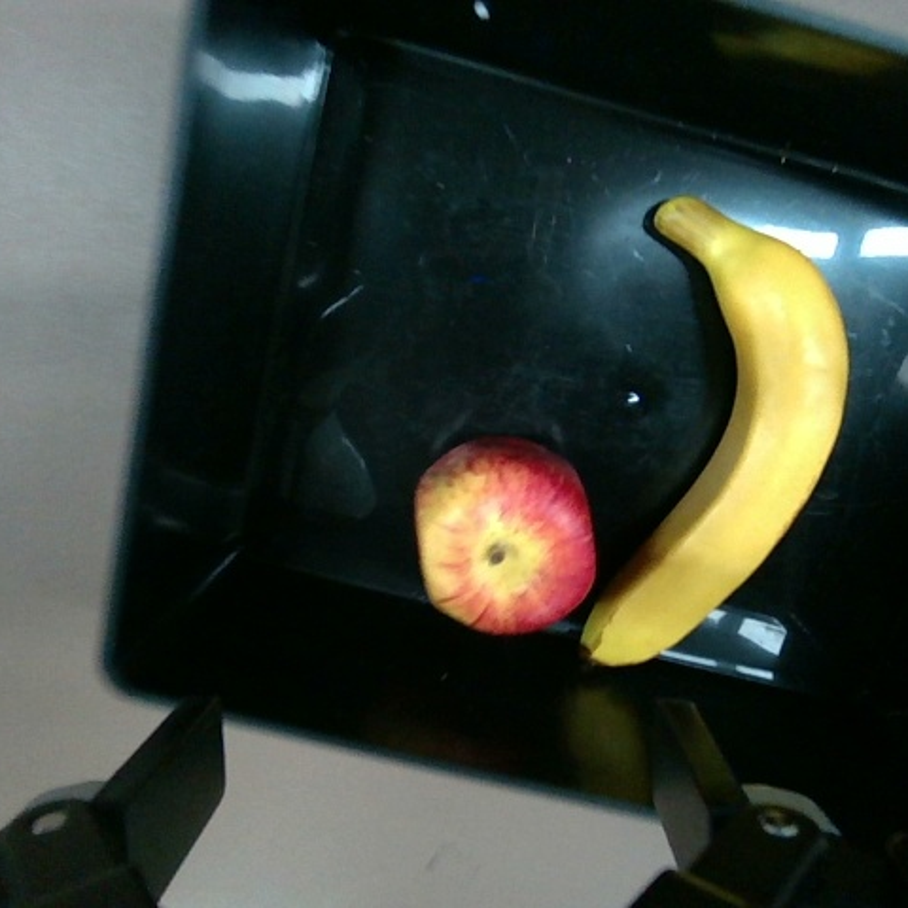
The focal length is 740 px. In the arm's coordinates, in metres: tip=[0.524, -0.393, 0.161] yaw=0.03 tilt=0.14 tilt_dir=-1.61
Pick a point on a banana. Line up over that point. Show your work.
Banana: pixel (753, 445)
Going straight down, the gripper lands at: (457, 576)
Gap right in the image ≈ 0.113 m
Gap up in the image ≈ 0.038 m
Image right, in the arm's axes = (cos(yaw), sin(yaw)) = (cos(0.03), sin(0.03)) = (1.000, 0.030)
Image up, in the arm's axes = (-sin(yaw), cos(yaw)) = (-0.030, 1.000)
Move = gap right * image right + gap up * image up = 0.113 * (1.000, 0.030) + 0.038 * (-0.030, 1.000) = (0.112, 0.041) m
Goal = tip + move = (0.524, -0.393) + (0.112, 0.041) = (0.636, -0.352) m
Distance to move = sqrt(0.112^2 + 0.041^2) = 0.119 m
Already lined up (within 0.02 m)? 0.119 >= 0.02, so no
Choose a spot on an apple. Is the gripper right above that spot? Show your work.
Apple: pixel (502, 536)
Going straight down, the gripper lands at: (457, 576)
Gap right in the image ≈ 0.016 m
Gap up in the image ≈ 0.015 m
Image right, in the arm's axes = (cos(yaw), sin(yaw)) = (cos(0.03), sin(0.03)) = (1.000, 0.030)
Image up, in the arm's axes = (-sin(yaw), cos(yaw)) = (-0.030, 1.000)
Move = gap right * image right + gap up * image up = 0.016 * (1.000, 0.030) + 0.015 * (-0.030, 1.000) = (0.016, 0.015) m
Goal = tip + move = (0.524, -0.393) + (0.016, 0.015) = (0.540, -0.378) m
Distance to move = sqrt(0.016^2 + 0.015^2) = 0.022 m
Lined up (within 0.02 m)? 0.022 >= 0.02, so no
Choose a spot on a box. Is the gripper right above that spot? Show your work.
Box: pixel (216, 379)
Going straight down, the gripper lands at: (457, 576)
Gap right in the image ≈ -0.084 m
Gap up in the image ≈ 0.070 m
Image right, in the arm's axes = (cos(yaw), sin(yaw)) = (cos(0.03), sin(0.03)) = (1.000, 0.030)
Image up, in the arm's axes = (-sin(yaw), cos(yaw)) = (-0.030, 1.000)
Move = gap right * image right + gap up * image up = -0.084 * (1.000, 0.030) + 0.070 * (-0.030, 1.000) = (-0.086, 0.067) m
Goal = tip + move = (0.524, -0.393) + (-0.086, 0.067) = (0.438, -0.326) m
Distance to move = sqrt((-0.086)^2 + 0.067^2) = 0.109 m
Lined up (within 0.02 m)? 0.109 >= 0.02, so no
